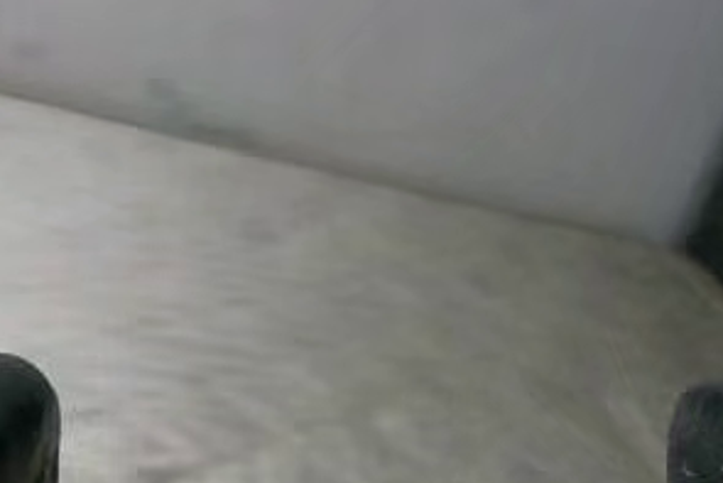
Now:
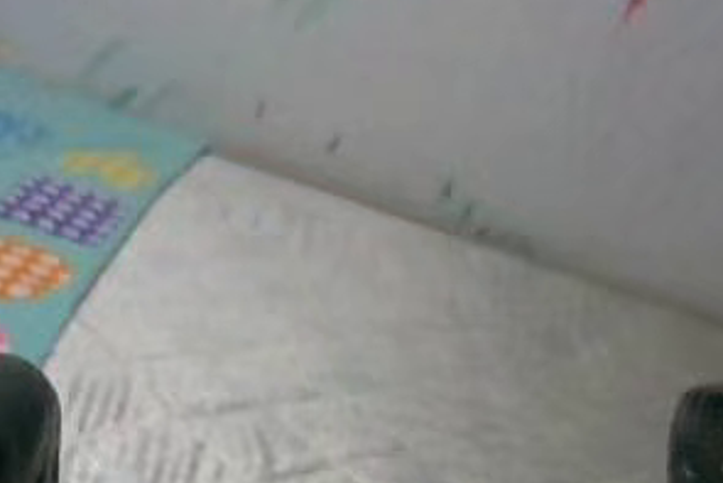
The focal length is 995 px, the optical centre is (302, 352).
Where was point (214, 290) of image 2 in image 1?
out of view
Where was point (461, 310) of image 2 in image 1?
[152, 207]
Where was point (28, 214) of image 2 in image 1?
out of view
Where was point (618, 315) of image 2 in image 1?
[337, 199]
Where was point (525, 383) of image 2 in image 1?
[204, 274]
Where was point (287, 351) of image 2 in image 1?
out of view
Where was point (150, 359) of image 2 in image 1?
out of view
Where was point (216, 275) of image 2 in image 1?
out of view
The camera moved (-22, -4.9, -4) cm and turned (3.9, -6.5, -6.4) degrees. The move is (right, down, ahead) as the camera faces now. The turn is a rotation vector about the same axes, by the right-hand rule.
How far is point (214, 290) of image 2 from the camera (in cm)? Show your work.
Match in image 1: out of view, so can't triangulate
Depth by eye ≈ 103.8 cm
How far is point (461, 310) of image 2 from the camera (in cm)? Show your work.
Match in image 1: (152, 207)
Lens distortion: small
Without the rotation = (152, 207) rotated by (-3.9, 6.5, 6.4) degrees = (280, 267)
Shift in x = 280 - 461 = -181 px
Pixels from centre = 280 - 302 = -22 px
Depth = (focal length · move right - pixels from centre · move ahead) / shift = (995 · (-22) - (-22) · (-4)) / (-181) = (-21890 - 88) / (-181) = -21978 / (-181) = 121.4 cm
